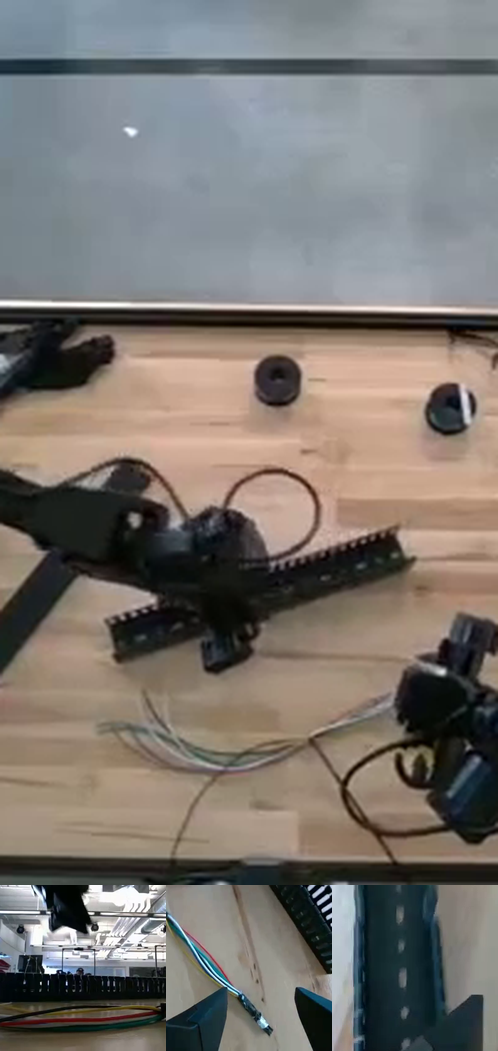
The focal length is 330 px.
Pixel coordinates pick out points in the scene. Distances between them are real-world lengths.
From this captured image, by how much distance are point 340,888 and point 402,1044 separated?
128mm

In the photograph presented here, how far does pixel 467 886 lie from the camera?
26.8 cm

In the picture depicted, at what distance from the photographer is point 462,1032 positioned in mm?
76

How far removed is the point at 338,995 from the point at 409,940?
6.2 centimetres

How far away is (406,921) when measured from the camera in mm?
258

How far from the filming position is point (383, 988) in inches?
9.57

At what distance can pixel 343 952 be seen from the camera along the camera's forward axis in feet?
0.823

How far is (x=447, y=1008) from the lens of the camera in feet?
0.785

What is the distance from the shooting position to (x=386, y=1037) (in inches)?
9.18

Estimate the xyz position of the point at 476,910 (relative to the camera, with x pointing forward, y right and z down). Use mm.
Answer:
(262, 50, -47)

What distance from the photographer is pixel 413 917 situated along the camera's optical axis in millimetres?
259

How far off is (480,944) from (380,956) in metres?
0.076

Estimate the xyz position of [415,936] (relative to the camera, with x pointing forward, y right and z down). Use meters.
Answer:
(0.254, 0.001, -0.024)

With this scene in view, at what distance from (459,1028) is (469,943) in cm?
18.1

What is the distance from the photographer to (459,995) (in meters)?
0.242

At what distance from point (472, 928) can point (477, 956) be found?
2.4cm

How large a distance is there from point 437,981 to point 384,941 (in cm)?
4.9

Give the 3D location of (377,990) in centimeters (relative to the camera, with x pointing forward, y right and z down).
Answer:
(24.2, -2.5, 1.5)
